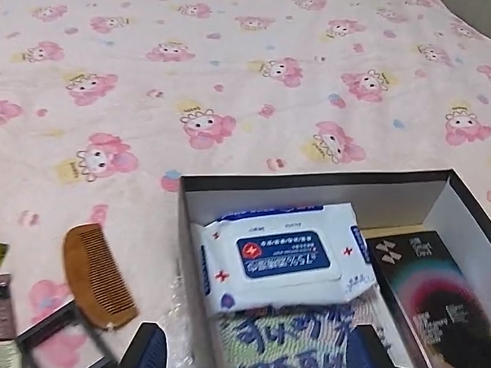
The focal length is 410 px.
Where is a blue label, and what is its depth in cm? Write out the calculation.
Location: (282, 253)
Endpoints: (241, 259), (323, 247)
Span in the image = sqrt((323 - 241)^2 + (259 - 247)^2) = 83 px
Physical span ≈ 7.3 cm
Distance = focal length * physical span / span in the image = 410 * 7.3 / 83 = 36.1 cm
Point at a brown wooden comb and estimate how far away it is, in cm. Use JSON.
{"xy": [94, 279], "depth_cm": 35.7}
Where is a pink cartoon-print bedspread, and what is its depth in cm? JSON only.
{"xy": [32, 103], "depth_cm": 50.7}
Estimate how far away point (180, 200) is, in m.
0.328
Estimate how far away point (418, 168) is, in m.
0.538
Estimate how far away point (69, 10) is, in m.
0.721
